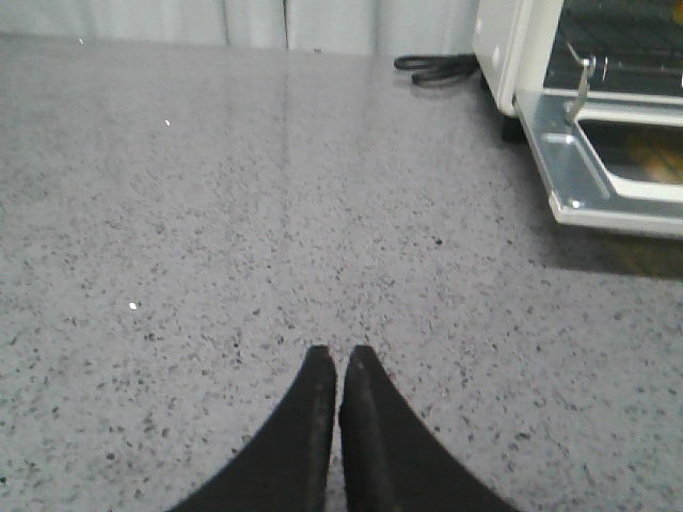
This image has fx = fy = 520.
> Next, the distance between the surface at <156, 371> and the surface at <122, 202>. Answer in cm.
Roughly 13.7 centimetres in a straight line.
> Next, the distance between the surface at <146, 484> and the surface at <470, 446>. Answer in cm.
Roughly 9.7 centimetres in a straight line.
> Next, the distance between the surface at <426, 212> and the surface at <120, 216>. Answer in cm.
Roughly 16.5 centimetres in a straight line.
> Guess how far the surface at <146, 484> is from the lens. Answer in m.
Close to 0.151 metres.
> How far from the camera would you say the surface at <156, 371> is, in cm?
Depth: 18.8 centimetres.
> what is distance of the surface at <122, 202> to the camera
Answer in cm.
Maybe 29.3 centimetres.
